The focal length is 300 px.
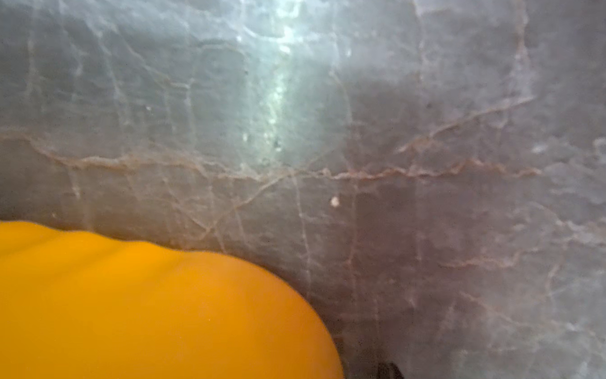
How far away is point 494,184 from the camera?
78mm

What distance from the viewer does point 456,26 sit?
7.3 centimetres

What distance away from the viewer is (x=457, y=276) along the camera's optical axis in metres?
0.084

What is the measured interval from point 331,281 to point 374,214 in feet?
0.077

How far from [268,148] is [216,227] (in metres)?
0.027

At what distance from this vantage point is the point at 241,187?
8.9cm

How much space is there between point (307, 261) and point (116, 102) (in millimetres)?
66

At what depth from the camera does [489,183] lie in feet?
0.257

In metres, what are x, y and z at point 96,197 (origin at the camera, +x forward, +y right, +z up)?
(0.096, -0.059, -0.003)

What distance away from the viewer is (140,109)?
89 millimetres

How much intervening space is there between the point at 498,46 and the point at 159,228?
10.3 cm

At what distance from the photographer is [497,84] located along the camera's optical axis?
0.074m

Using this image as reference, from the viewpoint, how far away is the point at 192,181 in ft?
0.298

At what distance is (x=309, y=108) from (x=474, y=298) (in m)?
0.071

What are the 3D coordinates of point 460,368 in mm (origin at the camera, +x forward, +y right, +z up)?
(90, 51, -54)

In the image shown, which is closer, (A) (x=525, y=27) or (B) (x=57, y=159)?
(A) (x=525, y=27)

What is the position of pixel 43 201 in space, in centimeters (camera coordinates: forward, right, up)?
(9.9, -7.5, -0.4)

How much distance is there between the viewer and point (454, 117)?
0.252 ft

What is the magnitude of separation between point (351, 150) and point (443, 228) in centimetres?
3.4
